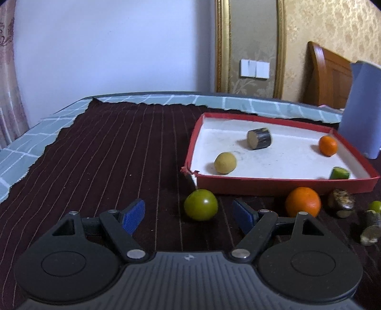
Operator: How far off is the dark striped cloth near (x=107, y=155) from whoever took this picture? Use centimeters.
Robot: Depth: 28.8 centimeters.
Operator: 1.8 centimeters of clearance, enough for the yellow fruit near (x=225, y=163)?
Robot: no
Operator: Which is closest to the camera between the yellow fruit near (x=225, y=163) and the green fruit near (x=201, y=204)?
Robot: The green fruit, I think.
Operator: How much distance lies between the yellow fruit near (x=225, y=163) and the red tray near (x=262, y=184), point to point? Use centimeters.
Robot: roughly 5.8 centimeters
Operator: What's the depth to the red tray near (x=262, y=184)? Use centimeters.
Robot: The red tray near (x=262, y=184) sits about 18.5 centimeters away.
